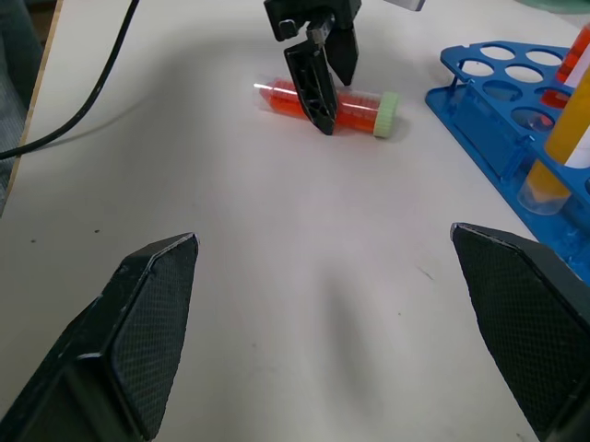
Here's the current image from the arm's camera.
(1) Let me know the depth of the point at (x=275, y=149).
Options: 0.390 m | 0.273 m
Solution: 0.273 m
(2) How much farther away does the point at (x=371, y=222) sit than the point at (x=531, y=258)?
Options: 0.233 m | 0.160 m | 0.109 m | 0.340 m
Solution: 0.160 m
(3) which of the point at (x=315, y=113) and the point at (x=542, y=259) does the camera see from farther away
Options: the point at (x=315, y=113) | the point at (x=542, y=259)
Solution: the point at (x=315, y=113)
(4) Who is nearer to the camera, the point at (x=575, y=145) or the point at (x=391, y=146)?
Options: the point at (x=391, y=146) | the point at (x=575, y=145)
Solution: the point at (x=575, y=145)
